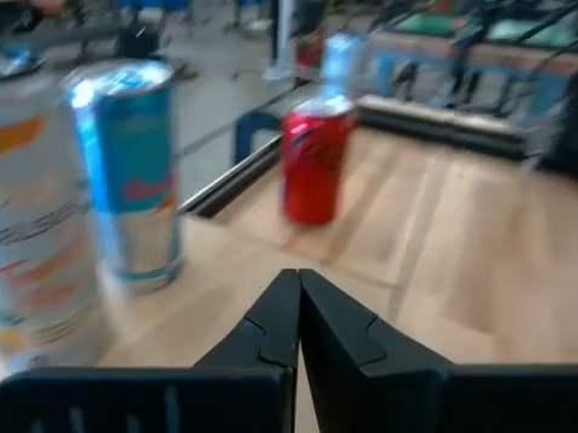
The distance from the camera to the spot at pixel (201, 266) minus the distance to the blue-silver can at (136, 168) comes out to 7.6cm.
The estimated depth of the spot at pixel (565, 25) from the camera is 162.5cm.
Along the camera's viewing axis, the spot at pixel (257, 100) is 353.4cm out.
In camera coordinates, the spot at pixel (51, 249) has a depth of 15.6cm.
Seen from the camera, the spot at pixel (354, 351) lies at a depth of 6.2cm.
From where the picture was taken, the spot at pixel (307, 118) is about 35.5cm away.
